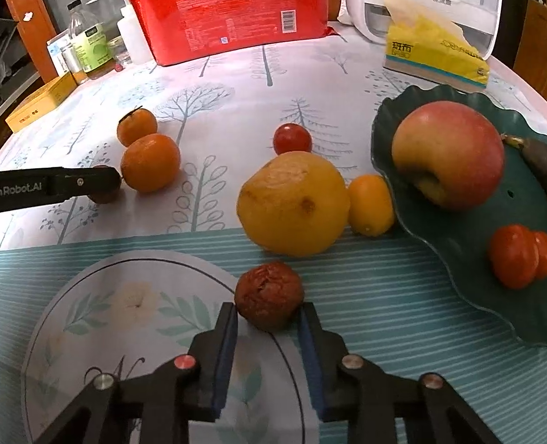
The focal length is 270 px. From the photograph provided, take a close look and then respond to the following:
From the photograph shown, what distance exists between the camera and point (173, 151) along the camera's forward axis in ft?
0.58

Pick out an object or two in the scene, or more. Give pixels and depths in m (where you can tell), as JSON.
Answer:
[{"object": "apple", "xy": [448, 154], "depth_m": 0.108}, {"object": "green leaf plate", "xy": [533, 315]}, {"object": "cherry tomato", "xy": [292, 138], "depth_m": 0.174}, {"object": "tissue pack", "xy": [435, 53], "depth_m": 0.231}, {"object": "yellow pear", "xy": [293, 202], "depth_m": 0.113}, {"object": "small yellow fruit", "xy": [370, 204], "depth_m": 0.131}]

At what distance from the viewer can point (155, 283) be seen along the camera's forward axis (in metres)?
0.15

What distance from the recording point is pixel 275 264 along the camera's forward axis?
0.12 metres

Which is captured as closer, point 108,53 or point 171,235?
point 171,235

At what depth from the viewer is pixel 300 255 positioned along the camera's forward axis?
129mm

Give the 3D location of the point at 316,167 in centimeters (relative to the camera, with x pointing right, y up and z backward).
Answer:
(1.9, 2.5, -12.1)

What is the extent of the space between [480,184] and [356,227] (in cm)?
7.2

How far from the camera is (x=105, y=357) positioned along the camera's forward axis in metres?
0.12

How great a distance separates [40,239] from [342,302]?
254mm

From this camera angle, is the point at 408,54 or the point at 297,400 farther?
the point at 408,54

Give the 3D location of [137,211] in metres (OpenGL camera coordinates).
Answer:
(-0.099, 0.009, -0.181)

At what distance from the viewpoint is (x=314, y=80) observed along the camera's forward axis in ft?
0.88

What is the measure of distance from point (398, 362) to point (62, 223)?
10.49 inches

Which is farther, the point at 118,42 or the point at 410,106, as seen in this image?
the point at 118,42

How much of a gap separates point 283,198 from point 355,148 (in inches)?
4.31

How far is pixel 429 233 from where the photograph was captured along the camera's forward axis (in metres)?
0.12

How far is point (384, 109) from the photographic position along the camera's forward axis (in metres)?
0.18
